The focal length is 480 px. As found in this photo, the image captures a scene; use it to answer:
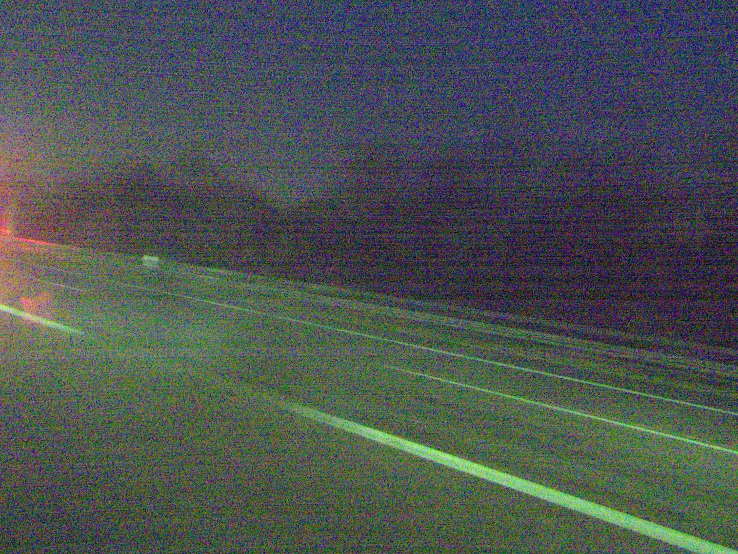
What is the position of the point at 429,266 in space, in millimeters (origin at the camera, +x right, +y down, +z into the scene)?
(3523, -596, 27718)

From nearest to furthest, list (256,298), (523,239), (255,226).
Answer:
(256,298) → (523,239) → (255,226)

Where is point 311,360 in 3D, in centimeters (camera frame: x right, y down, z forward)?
(-105, 147, 882)

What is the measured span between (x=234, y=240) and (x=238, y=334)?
1972 cm

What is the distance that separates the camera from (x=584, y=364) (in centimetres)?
1370

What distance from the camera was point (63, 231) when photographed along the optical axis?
43.4 m

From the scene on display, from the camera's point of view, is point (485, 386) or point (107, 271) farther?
point (107, 271)

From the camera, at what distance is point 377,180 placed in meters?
26.4

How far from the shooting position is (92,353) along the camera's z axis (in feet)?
23.3

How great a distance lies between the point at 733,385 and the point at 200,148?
34.2 metres

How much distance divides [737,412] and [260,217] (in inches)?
1143

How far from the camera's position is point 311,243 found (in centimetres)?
3011

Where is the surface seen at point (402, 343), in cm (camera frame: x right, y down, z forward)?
(93, 180, 1345)

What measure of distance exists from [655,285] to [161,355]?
17.3 m

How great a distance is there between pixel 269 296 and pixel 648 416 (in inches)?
652

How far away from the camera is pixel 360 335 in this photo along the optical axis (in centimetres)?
1401

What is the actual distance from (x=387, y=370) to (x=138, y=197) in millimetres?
37379

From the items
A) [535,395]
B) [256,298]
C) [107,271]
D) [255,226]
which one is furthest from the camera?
[255,226]

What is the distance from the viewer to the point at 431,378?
8.70m

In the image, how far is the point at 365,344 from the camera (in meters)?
12.1

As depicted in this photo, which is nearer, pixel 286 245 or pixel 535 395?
pixel 535 395

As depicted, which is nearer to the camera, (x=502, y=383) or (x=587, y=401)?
(x=587, y=401)

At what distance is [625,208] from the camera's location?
859 inches
